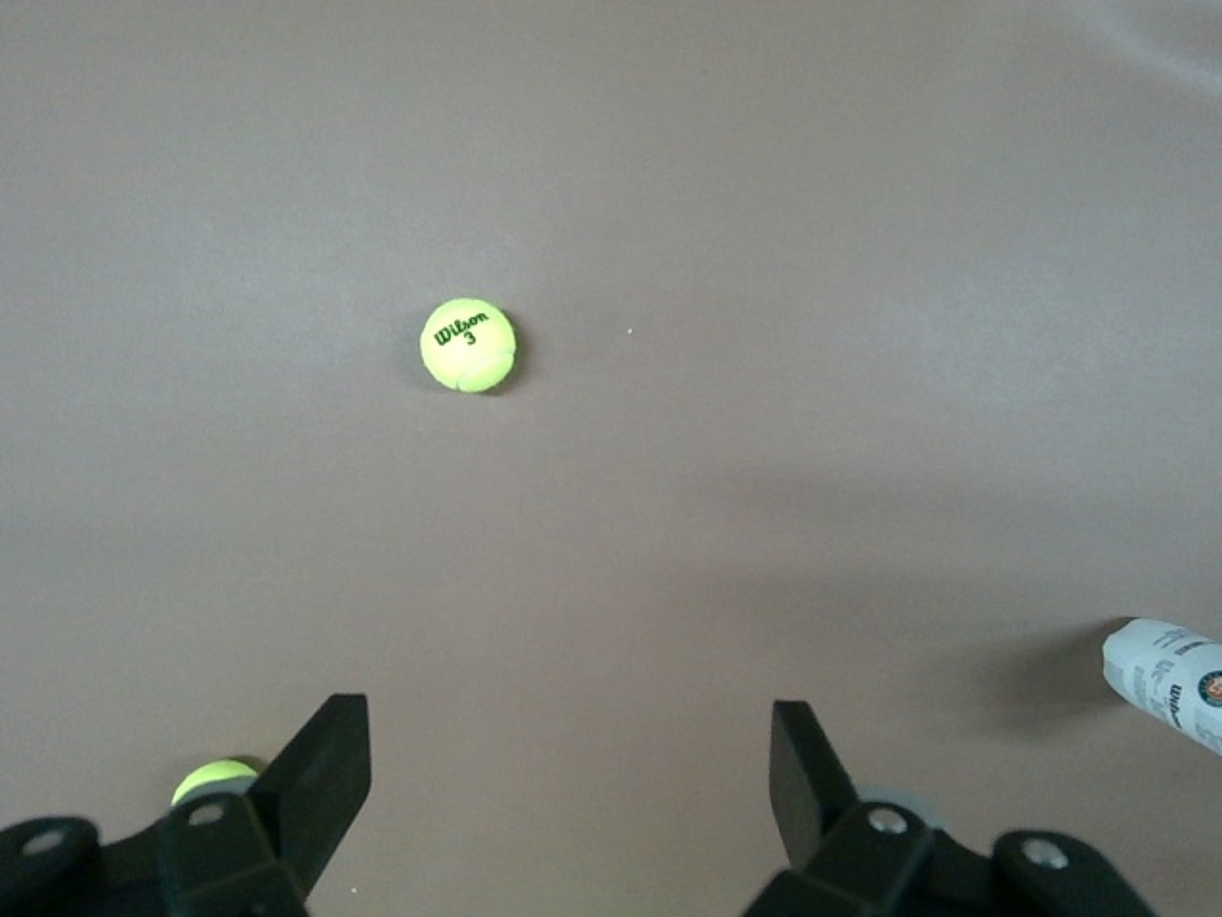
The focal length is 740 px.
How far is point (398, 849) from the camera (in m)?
0.628
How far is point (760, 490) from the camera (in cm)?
60.1
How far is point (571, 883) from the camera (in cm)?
63.5
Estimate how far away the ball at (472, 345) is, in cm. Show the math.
Real size ≈ 6.6 cm
Endpoints: (421, 345), (514, 345)
Size in pixels = 514 - 421 = 93 px
Depth = focal length · real size / size in pixels = 740 · 6.6 / 93 = 52.5 cm
